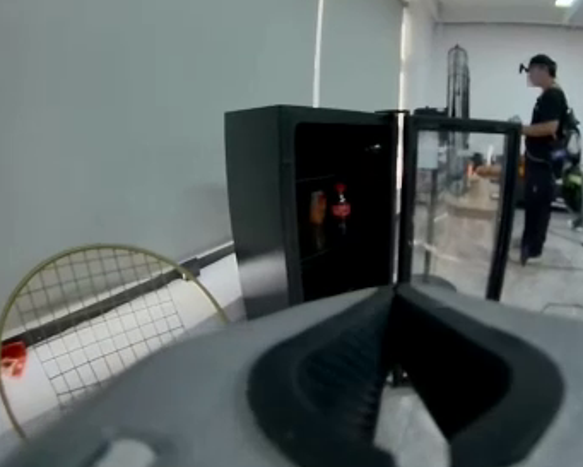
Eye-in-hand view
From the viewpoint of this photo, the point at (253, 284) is 90.1 cm away.
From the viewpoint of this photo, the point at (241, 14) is 92.3 cm away.
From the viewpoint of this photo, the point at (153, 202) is 98.2 cm away.
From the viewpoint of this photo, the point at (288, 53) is 118.8 cm away.
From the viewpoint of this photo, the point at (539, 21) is 157.8 cm away.
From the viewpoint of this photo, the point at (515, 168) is 56.9 cm away.
